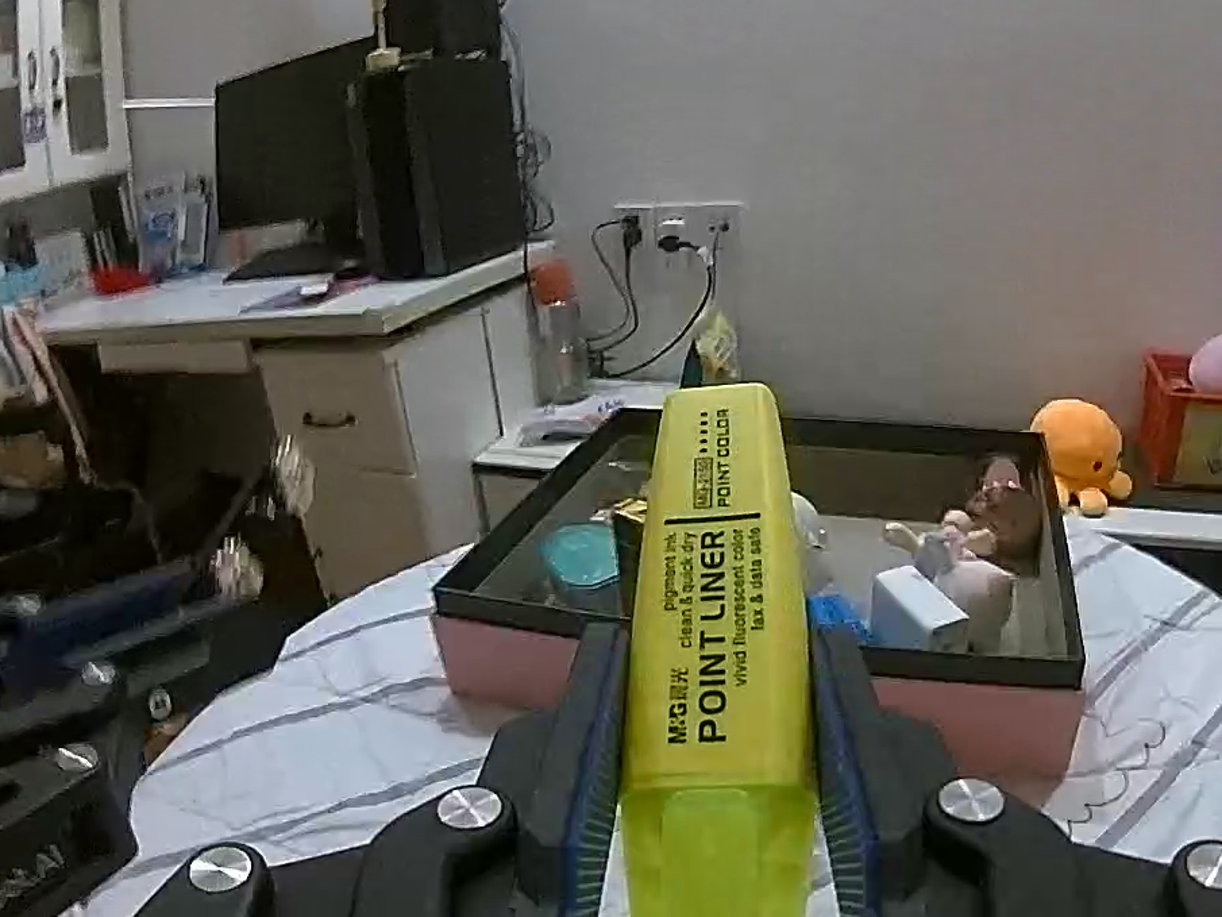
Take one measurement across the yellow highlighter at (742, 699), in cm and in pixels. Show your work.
Actual size ~ 2.3 cm
Edge pixels: (628, 699), (808, 699)
Size in the image = 808 - 628 = 180 px
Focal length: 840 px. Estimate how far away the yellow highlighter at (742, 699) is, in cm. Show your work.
Distance from the camera = focal length * actual size / size in the image = 840 * 2.3 / 180 = 10.7 cm
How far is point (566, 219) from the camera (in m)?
1.565
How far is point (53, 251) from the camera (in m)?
1.806
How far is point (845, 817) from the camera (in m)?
0.081
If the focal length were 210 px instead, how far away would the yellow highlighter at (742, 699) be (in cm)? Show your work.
Distance from the camera = focal length * actual size / size in the image = 210 * 2.3 / 180 = 2.7 cm
